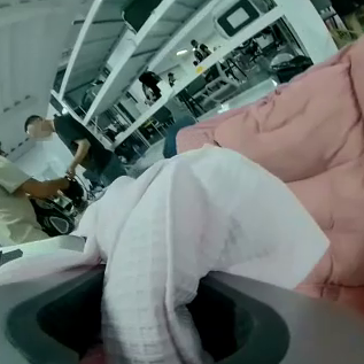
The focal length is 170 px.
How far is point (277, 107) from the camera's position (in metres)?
0.385

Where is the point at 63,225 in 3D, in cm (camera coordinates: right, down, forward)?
(-74.8, 28.5, 92.9)

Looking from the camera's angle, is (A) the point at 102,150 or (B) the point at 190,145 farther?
(A) the point at 102,150

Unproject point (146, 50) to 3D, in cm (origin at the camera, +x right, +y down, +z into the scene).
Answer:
(-25.1, -108.4, 121.9)

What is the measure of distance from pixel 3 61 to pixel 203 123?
2707 mm

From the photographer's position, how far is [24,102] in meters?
2.240

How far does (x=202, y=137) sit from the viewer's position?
1.720 ft

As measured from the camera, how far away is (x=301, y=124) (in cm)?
35.3

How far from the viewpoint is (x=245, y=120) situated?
441 millimetres

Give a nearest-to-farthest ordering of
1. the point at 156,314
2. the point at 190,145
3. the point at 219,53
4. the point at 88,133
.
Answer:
the point at 156,314
the point at 190,145
the point at 219,53
the point at 88,133

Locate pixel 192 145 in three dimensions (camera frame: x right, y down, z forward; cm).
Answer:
(3.3, -11.2, 53.1)

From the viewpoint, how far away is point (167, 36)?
4.175ft

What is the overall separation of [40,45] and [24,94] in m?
1.067

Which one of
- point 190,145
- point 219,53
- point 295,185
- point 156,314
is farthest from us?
point 219,53

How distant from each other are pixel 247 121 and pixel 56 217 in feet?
3.746

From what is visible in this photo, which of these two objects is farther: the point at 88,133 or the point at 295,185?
the point at 88,133

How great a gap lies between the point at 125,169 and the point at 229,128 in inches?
53.37

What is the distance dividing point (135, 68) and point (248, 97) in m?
1.054

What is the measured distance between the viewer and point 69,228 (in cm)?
95.9

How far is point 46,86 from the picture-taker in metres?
2.266

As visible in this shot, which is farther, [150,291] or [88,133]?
[88,133]

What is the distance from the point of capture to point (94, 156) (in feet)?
4.645

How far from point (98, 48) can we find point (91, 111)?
64.8 cm
